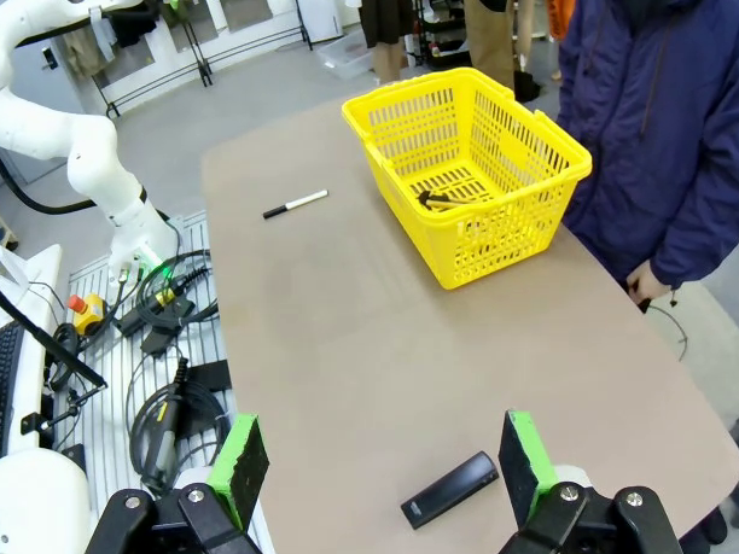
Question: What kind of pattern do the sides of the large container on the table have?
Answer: Its sides have a grid of narrow rectangular slots.

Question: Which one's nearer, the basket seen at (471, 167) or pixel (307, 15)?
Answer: basket seen at (471, 167)

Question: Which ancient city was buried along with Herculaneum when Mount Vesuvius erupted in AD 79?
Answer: Pompeii

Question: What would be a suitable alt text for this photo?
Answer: A robot gripper's view of a table holding a basket, a marker and a small dark object, with a person standing beside it.

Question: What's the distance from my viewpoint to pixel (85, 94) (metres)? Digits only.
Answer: 3.35

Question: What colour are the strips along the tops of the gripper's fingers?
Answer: Bright green

